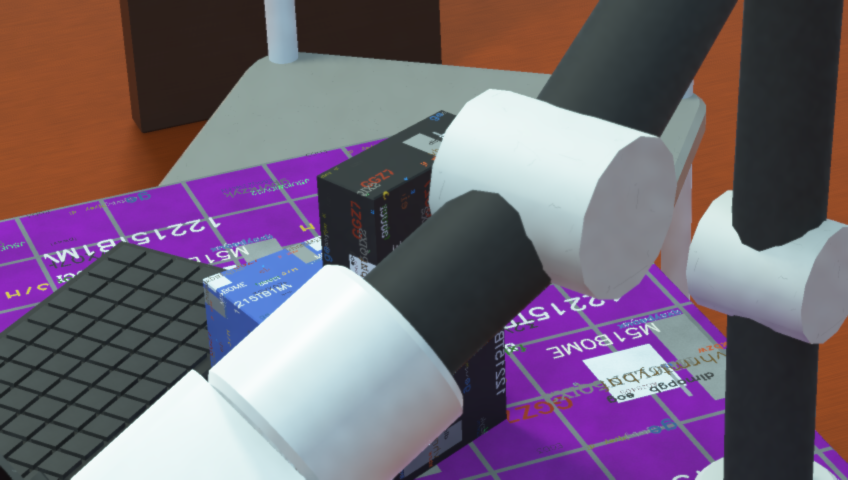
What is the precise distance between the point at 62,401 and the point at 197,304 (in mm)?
114

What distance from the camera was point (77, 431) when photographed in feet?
4.36

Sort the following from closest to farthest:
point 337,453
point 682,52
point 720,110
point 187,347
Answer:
point 337,453 < point 682,52 < point 187,347 < point 720,110

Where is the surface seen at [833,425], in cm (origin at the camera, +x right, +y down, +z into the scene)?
(42.8, 19.4, 265.5)

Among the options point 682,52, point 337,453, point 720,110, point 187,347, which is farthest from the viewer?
point 720,110

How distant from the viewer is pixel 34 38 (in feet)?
11.70

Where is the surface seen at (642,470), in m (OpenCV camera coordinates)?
(0.112, 0.118, 1.305)

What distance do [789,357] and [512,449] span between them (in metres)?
0.21

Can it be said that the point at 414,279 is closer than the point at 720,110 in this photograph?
Yes

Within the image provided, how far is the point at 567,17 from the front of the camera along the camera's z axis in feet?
11.66

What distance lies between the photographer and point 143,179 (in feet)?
10.46

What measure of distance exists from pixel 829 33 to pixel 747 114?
0.05 m

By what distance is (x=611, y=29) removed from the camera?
2.882 feet

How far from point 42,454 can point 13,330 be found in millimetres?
127

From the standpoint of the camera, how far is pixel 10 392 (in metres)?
1.36

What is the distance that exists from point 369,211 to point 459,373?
5.12 inches

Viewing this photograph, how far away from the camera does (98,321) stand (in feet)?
4.66

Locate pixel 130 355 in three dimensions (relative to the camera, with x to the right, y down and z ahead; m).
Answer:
(-0.161, 0.063, 1.393)

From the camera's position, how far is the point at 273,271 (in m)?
1.35

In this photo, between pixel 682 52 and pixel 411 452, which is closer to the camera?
pixel 411 452

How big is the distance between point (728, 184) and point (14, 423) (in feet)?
6.19

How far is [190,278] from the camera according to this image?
145.7 centimetres

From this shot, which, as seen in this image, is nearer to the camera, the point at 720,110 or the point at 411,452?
the point at 411,452
